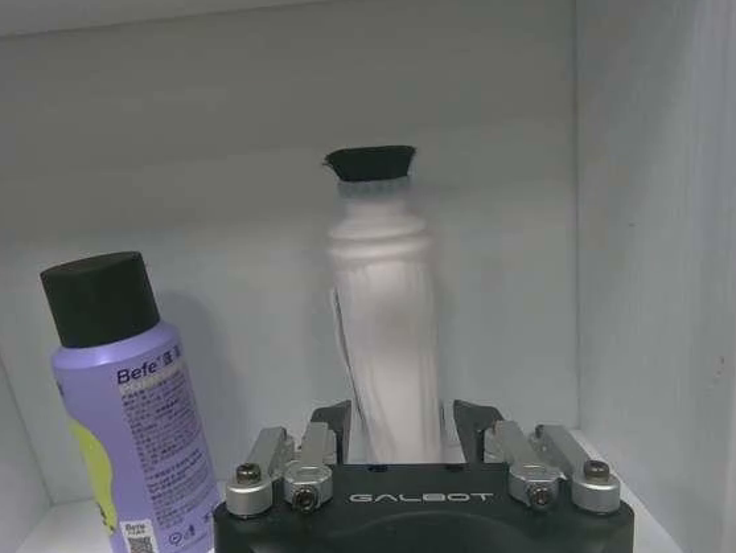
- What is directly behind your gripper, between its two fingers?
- A white bottle with a dark cap
- Less than 400 mm between the lens and the white bottle located at (383, 326)?
- yep
- What's the camera's distance to the spot at (40, 504)? Tell me briefly.
- 248 mm or so.
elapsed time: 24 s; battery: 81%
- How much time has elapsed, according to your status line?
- 24 s
- What is the direct line distance between the white bottle located at (383, 326) and the purple bottle located at (131, 417)? Tell me briefly.
- Approximately 96 mm.
- Give me the depth of the purple bottle located at (131, 417). Tell me briefly.
- It's roughly 185 mm from the lens.
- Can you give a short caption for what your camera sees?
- Robot gripper facing two bottles in a white compartment
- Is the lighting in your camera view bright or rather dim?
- Rather dim
